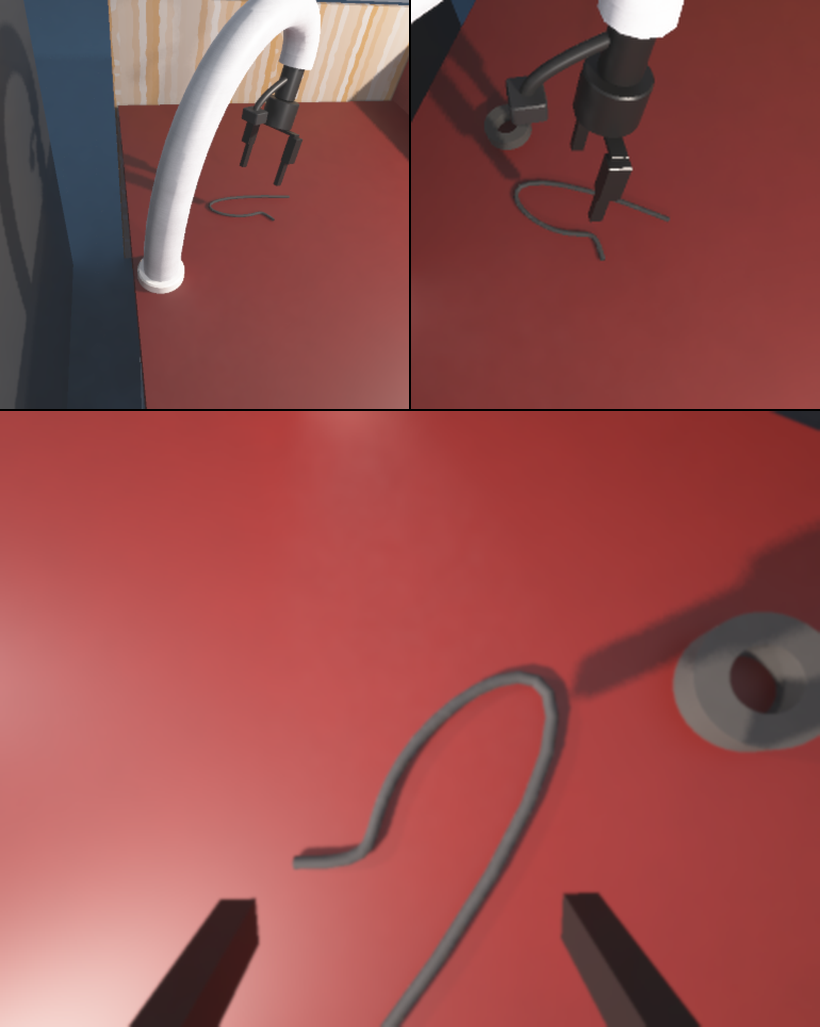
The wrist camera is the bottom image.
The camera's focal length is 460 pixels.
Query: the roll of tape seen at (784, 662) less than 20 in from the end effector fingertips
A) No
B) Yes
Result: B
